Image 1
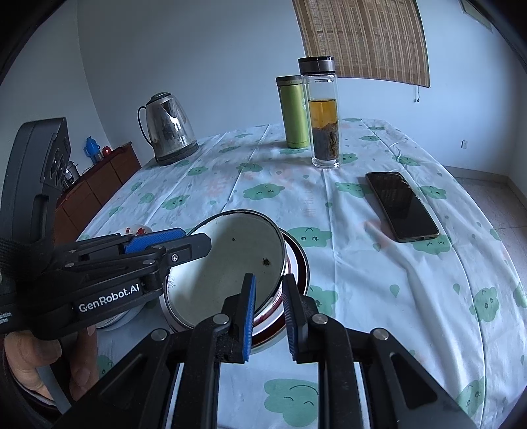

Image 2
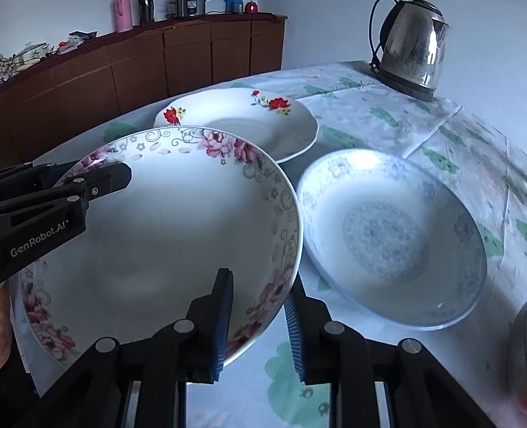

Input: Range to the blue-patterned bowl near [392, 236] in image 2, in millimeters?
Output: Approximately 203 millimeters.
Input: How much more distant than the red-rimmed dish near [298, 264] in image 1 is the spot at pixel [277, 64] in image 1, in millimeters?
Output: It's 1130 millimeters deeper.
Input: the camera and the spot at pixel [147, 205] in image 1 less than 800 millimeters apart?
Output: yes
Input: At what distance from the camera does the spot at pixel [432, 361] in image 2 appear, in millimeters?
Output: Around 54 millimeters.
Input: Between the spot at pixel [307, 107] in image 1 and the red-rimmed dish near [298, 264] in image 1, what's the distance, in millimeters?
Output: About 311 millimeters, straight-line.
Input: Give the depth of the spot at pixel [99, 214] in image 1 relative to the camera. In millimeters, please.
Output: Close to 469 millimeters.
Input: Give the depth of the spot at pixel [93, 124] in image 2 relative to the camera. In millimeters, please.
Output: About 1465 millimeters from the camera.
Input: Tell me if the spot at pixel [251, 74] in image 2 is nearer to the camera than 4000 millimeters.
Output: yes
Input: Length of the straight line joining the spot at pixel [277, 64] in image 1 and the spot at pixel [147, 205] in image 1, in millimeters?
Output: Looks like 1610 millimeters.
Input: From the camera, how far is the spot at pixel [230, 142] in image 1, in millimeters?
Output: The camera is 620 millimeters from the spot at pixel [230, 142] in image 1.
